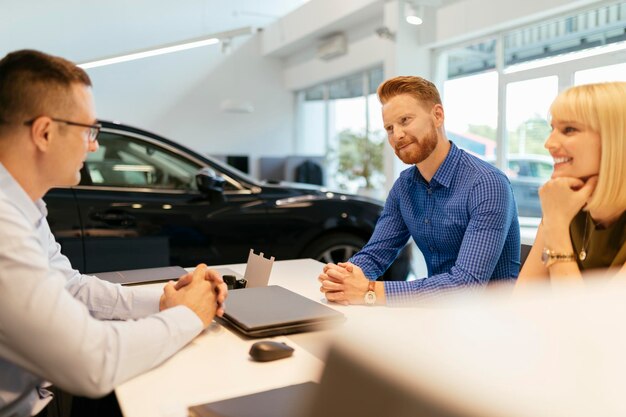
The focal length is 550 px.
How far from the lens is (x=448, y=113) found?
23.2ft

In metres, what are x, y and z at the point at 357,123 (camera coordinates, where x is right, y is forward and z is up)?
(0.73, 9.09, 1.40)

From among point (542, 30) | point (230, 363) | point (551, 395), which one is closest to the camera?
point (551, 395)

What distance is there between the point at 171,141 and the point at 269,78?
724 cm

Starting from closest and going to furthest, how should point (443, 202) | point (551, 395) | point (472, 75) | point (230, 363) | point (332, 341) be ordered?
point (551, 395) → point (332, 341) → point (230, 363) → point (443, 202) → point (472, 75)

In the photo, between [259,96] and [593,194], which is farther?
[259,96]

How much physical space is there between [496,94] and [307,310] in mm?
5475

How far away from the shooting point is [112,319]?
1.44 m

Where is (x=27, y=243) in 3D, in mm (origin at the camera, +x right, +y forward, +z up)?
(-497, 963, -61)

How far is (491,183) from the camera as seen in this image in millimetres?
1789

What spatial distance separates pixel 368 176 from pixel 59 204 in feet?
17.3

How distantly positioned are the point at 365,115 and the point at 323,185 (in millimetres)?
1507

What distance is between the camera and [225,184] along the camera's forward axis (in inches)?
139

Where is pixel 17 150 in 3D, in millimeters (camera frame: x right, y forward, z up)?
(-590, 1105, 116)

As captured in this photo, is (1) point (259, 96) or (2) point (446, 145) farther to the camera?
(1) point (259, 96)

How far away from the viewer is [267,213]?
3.55 m

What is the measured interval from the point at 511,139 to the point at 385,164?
5.33ft

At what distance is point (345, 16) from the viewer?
770cm

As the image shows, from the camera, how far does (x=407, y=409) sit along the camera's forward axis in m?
0.46

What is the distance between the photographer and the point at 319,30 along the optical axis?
27.9 ft

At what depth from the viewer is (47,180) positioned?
1.17 metres

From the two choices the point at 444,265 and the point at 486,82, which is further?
the point at 486,82

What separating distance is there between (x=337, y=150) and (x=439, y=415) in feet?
30.2
